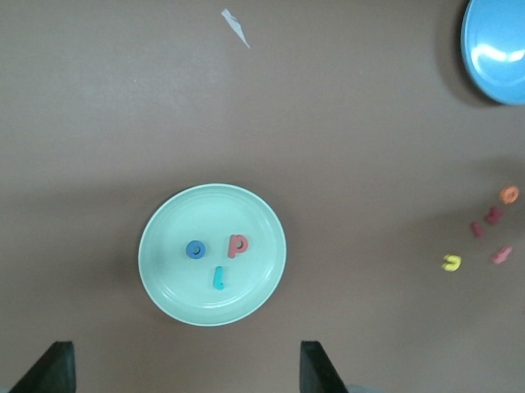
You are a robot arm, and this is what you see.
Measured across, the green plate at x=202, y=285 comes to 7.7 in.
From the lens, the green plate at x=202, y=285 is about 20.9 in away.
